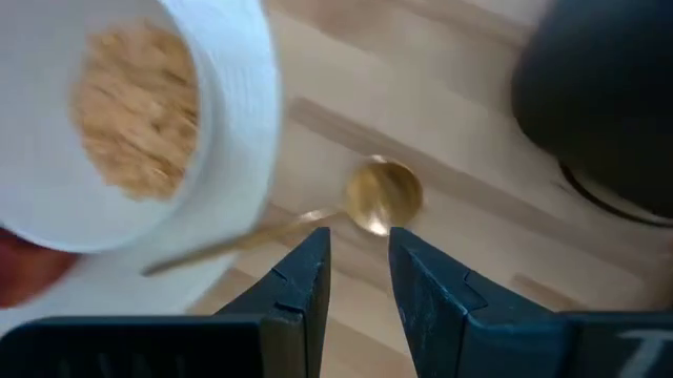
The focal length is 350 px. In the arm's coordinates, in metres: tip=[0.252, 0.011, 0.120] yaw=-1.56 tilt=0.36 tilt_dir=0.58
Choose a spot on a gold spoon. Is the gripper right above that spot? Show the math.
Gold spoon: pixel (382, 205)
Going straight down, the gripper lands at: (389, 205)
Error right in the image ≈ -0.005 m
Error up in the image ≈ -0.001 m
Image right, in the arm's axes = (cos(yaw), sin(yaw)) = (cos(-1.56), sin(-1.56)) = (0.011, -1.000)
Image up, in the arm's axes = (-sin(yaw), cos(yaw)) = (1.000, 0.011)
Move = error right × image right + error up × image up = -0.005 × (0.011, -1.000) + (-0.001) × (1.000, 0.011) = (-0.001, 0.005) m
Goal = tip + move = (0.252, 0.011) + (-0.001, 0.005) = (0.251, 0.016) m
Length of the move = √((-0.001)² + 0.005²) = 0.005 m
Lined up (within 0.02 m)? 0.005 < 0.02, so yes
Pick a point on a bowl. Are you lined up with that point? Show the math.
Bowl: pixel (70, 213)
Going straight down, the gripper lands at: (389, 205)
Error right in the image ≈ -0.180 m
Error up in the image ≈ -0.001 m
Image right, in the arm's axes = (cos(yaw), sin(yaw)) = (cos(-1.56), sin(-1.56)) = (0.011, -1.000)
Image up, in the arm's axes = (-sin(yaw), cos(yaw)) = (1.000, 0.011)
Move = error right × image right + error up × image up = -0.180 × (0.011, -1.000) + (-0.001) × (1.000, 0.011) = (-0.003, 0.180) m
Goal = tip + move = (0.252, 0.011) + (-0.003, 0.180) = (0.249, 0.191) m
Length of the move = √((-0.003)² + 0.180²) = 0.180 m
Lined up (within 0.02 m)? 0.180 ≥ 0.02, so no
